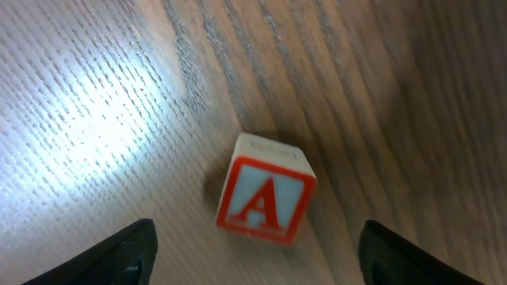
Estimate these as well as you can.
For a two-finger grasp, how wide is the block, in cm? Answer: The span of the block from edge to edge is 3 cm.
